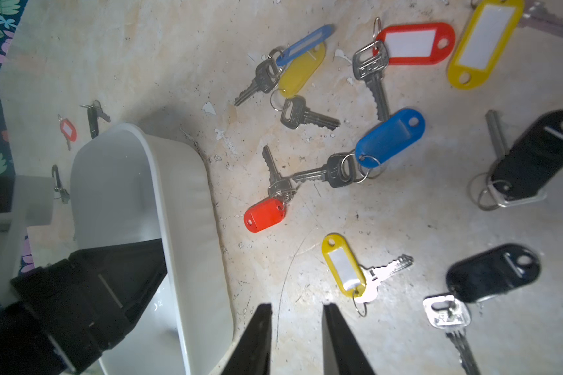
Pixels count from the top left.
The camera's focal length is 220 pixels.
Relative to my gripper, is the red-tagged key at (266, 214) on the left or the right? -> From what I can see, left.
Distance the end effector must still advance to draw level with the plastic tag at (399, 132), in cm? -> The plastic tag at (399, 132) is 8.7 centimetres ahead.
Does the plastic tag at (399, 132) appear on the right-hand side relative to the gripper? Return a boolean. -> True
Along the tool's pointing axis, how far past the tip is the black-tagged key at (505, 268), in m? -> Roughly 0.036 metres.
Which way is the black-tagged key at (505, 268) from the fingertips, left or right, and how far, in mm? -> Best guess: 129 millimetres to the right.
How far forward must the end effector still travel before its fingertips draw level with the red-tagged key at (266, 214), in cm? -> Around 10.9 centimetres to go.
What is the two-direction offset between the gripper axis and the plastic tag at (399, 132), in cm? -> The gripper should go 7.4 centimetres to the right and 5.5 centimetres up.
